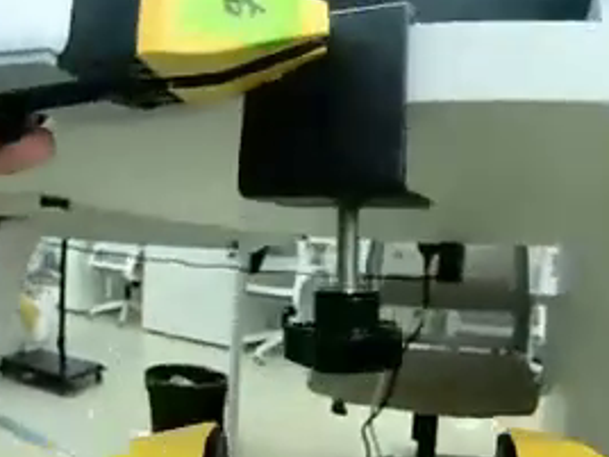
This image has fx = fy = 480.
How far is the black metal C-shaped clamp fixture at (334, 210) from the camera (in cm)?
13.8
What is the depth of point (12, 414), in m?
1.259
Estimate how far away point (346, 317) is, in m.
0.140
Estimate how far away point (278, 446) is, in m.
1.459
